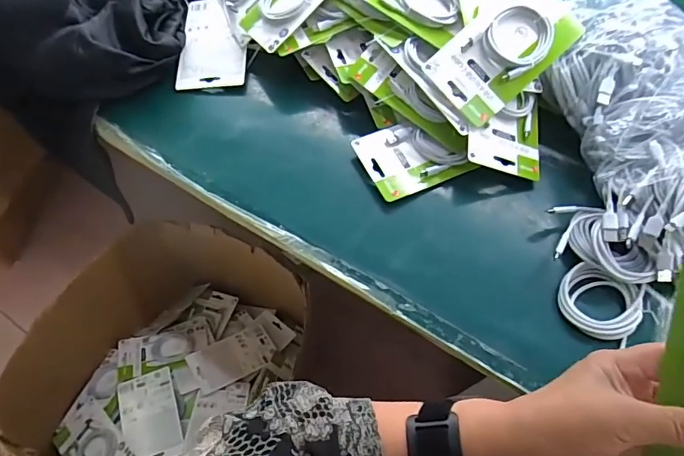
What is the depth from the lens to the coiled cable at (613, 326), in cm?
48.9
